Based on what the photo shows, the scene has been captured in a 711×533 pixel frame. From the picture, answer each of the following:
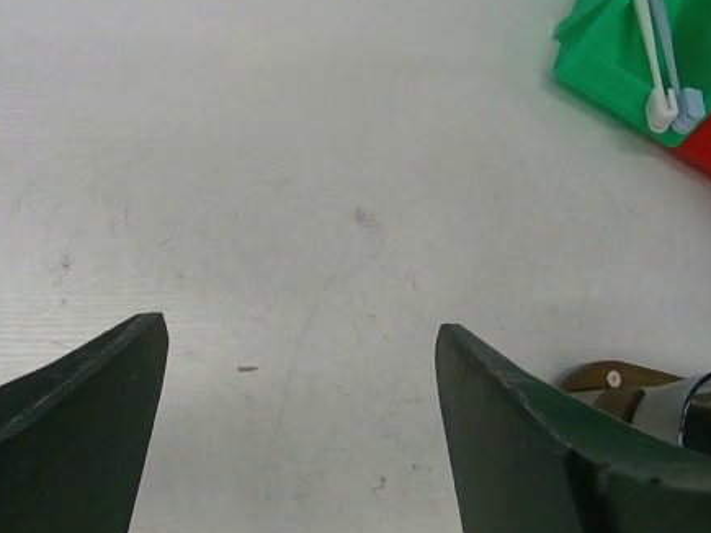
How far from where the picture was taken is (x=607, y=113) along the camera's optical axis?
54.0 cm

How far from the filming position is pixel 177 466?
14.54 inches

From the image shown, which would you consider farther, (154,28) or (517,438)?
(154,28)

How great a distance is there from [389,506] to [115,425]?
1.083ft

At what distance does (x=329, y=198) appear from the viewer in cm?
43.5

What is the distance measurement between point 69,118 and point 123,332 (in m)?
0.300

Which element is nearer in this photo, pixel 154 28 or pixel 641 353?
pixel 154 28

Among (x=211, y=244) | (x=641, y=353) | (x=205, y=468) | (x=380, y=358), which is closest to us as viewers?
(x=205, y=468)

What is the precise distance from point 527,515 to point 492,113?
445 millimetres

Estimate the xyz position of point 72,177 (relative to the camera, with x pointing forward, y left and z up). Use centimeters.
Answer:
(37.5, 17.0, 5.3)

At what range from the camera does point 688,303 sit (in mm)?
536

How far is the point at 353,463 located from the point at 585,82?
331 millimetres

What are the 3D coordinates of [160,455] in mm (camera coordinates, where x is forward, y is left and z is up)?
(367, 113, -109)

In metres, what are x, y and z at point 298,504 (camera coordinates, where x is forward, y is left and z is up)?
(0.392, 0.035, -0.145)

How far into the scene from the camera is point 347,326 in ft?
1.390

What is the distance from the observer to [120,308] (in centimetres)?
37.3

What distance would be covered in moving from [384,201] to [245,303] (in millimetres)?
122

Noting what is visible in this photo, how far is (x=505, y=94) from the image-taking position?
1.658 ft

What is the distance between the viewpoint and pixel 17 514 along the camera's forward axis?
78 mm

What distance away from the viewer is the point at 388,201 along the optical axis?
45.1cm

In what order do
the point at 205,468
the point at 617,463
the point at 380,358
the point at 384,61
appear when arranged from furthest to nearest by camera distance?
the point at 384,61 > the point at 380,358 > the point at 205,468 > the point at 617,463

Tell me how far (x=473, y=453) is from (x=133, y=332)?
7.0cm

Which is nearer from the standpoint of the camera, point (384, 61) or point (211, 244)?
point (211, 244)
